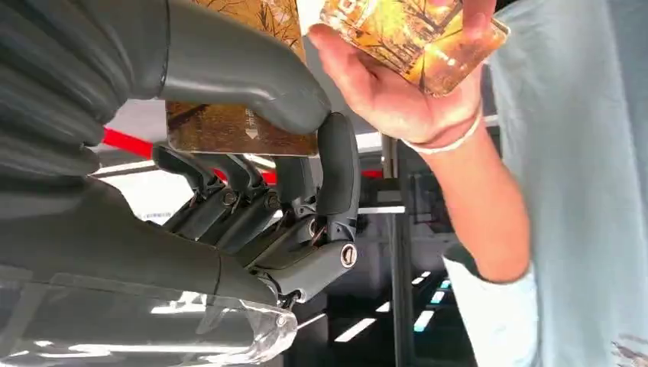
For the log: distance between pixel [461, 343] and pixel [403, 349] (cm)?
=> 62 cm
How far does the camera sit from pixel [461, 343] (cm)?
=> 326 cm
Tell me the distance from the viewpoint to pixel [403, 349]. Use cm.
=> 316 cm
